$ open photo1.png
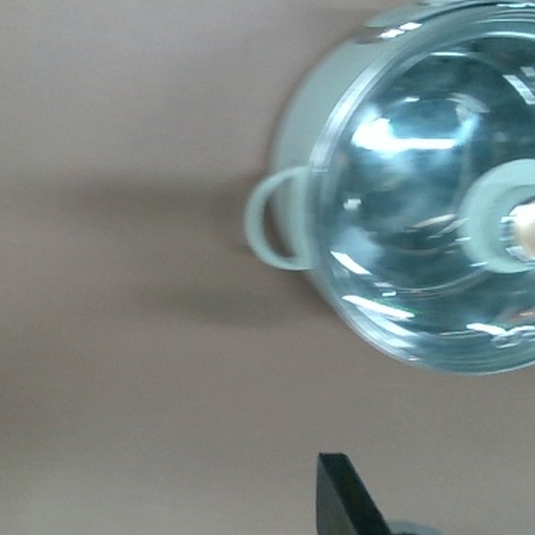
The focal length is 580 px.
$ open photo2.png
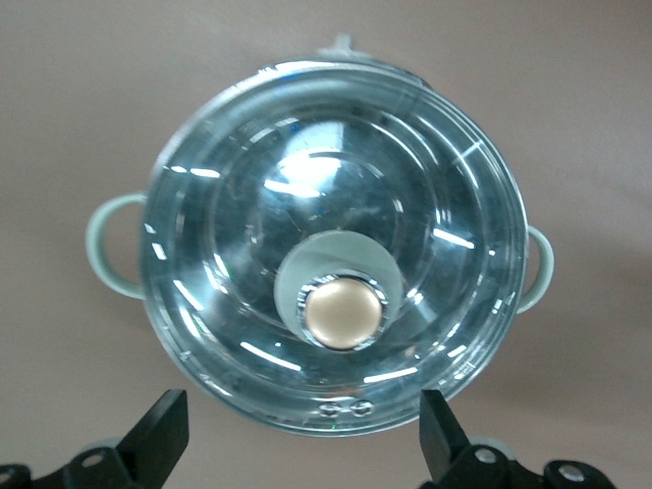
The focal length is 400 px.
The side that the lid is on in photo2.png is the left.
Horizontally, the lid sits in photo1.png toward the right.
